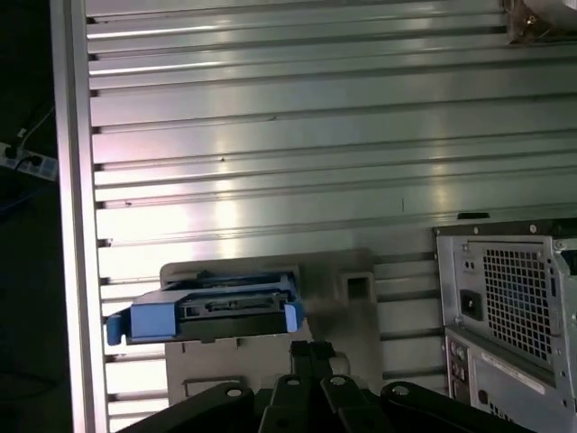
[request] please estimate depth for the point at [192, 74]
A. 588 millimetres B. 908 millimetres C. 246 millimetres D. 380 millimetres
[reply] D
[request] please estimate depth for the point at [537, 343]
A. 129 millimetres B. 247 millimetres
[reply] B
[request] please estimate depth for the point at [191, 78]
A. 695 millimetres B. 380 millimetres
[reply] B
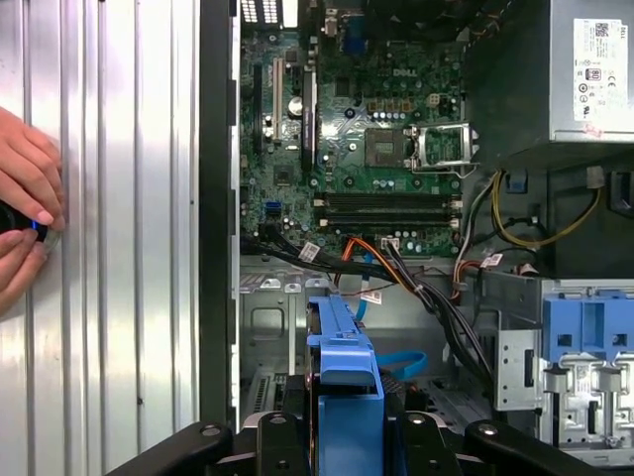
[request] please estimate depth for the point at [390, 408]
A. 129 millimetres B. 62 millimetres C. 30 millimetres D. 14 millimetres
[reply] A
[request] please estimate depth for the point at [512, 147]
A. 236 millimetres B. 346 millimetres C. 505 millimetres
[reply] B
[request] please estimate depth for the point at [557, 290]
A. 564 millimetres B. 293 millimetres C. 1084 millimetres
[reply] B
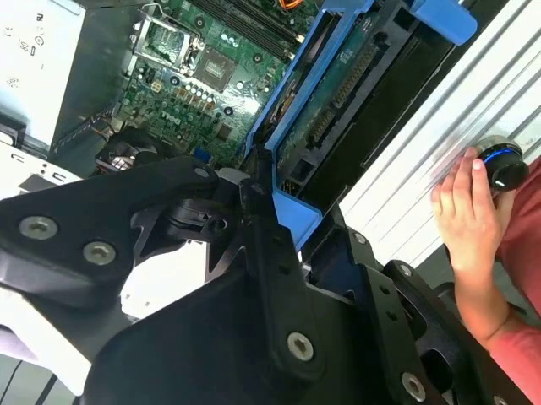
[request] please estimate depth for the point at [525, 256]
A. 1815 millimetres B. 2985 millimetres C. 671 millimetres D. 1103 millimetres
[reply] C
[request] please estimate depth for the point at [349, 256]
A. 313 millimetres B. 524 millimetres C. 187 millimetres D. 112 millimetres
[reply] D
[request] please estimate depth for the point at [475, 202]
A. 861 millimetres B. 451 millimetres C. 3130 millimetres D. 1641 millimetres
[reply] B
